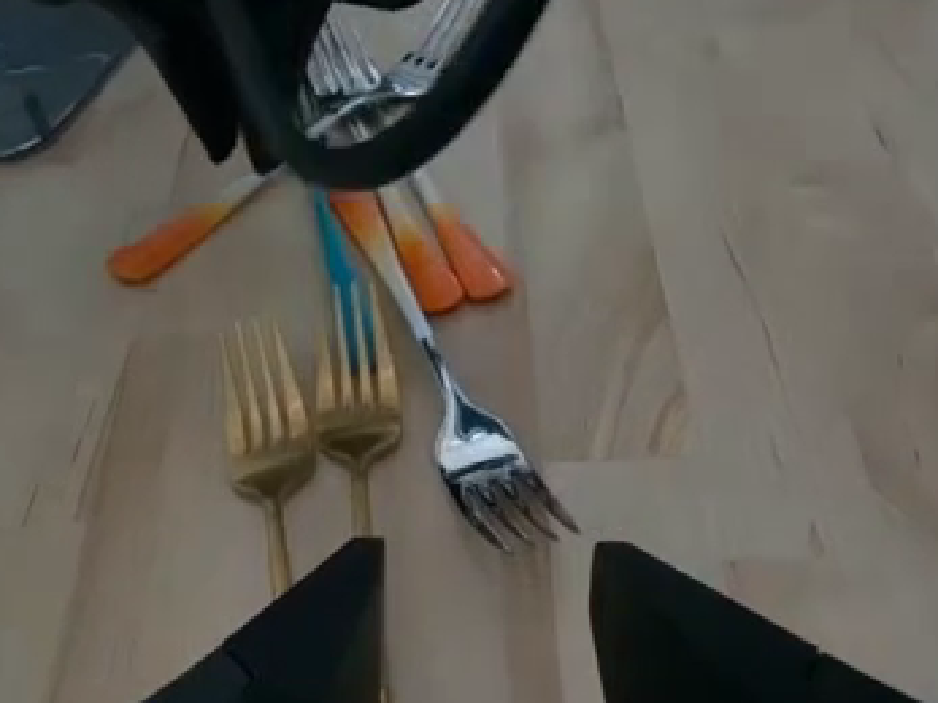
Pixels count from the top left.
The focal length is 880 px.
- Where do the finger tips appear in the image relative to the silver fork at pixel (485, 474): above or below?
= below
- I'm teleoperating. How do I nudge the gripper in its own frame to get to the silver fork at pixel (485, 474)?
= right: 0.008 m, down: 0.044 m, forward: 0.145 m
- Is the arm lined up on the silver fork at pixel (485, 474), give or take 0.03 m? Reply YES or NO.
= NO
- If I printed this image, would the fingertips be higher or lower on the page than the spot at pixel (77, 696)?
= higher
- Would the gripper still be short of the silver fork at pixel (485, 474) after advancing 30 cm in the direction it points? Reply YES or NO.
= NO
